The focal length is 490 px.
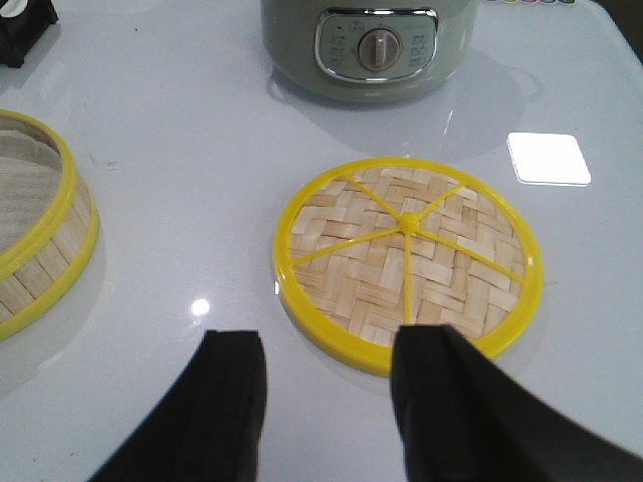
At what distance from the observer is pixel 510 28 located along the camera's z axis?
67.3cm

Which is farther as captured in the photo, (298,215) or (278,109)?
(278,109)

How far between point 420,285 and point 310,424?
0.125 metres

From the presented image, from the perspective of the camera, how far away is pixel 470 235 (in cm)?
40.1

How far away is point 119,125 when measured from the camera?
0.536 m

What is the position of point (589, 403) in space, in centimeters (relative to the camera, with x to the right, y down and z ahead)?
(18.9, 12.1, 34.8)

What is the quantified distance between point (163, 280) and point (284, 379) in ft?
0.438

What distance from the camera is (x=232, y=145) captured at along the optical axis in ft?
1.700

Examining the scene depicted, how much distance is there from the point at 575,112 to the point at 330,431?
0.446 m

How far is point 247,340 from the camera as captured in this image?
0.338 ft

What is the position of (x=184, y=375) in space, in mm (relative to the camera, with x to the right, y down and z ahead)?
(-25, 27, 92)

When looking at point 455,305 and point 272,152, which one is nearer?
point 455,305

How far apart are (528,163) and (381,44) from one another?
19.1 cm

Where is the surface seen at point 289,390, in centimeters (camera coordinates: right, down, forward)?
(-2.0, 11.4, 35.1)

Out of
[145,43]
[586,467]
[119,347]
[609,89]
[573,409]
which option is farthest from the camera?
[145,43]

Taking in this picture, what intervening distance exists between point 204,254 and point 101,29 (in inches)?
16.28

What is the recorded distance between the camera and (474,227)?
40.8cm

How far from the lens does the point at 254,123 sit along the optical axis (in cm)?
54.1

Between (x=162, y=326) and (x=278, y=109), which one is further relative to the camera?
(x=278, y=109)

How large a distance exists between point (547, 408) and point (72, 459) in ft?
1.094

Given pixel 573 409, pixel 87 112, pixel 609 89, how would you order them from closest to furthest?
pixel 573 409 < pixel 87 112 < pixel 609 89

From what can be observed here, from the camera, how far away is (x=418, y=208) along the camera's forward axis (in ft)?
1.358

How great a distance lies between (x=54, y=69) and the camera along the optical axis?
59.9 cm
